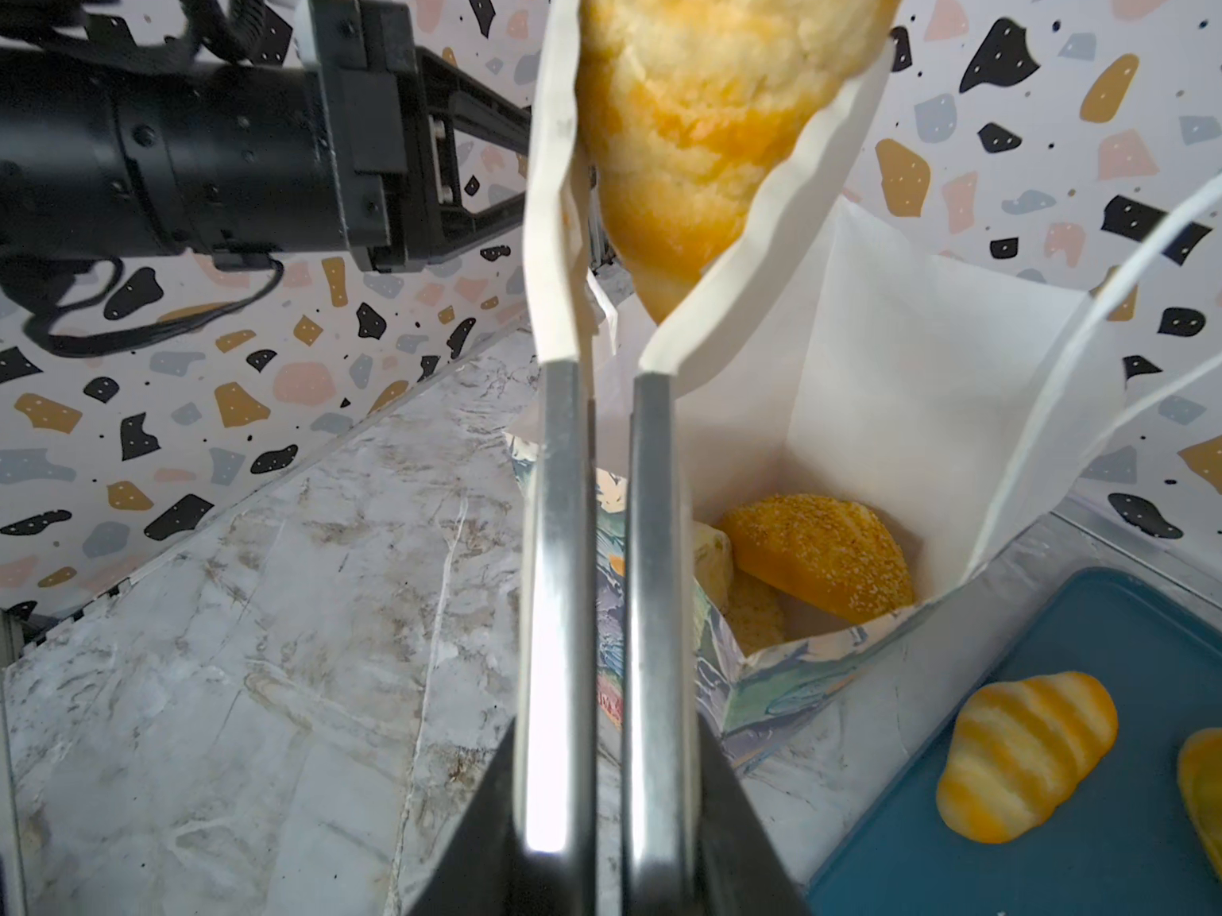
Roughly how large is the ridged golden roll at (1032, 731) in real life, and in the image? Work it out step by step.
Real size ≈ 12.7 cm
Edge pixels: (952, 828), (1082, 673)
Size in the image = √((1082 - 952)² + (828 - 673)²) = 202 px
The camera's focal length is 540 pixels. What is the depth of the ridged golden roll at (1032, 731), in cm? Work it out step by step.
Depth = focal length × real size / size in the image = 540 × 12.7 / 202 = 34.0 cm
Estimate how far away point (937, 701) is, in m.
0.365
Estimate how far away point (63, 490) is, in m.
0.477
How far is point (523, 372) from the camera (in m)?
0.604
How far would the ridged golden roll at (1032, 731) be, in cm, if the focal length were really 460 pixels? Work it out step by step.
Depth = focal length × real size / size in the image = 460 × 12.7 / 202 = 28.9 cm
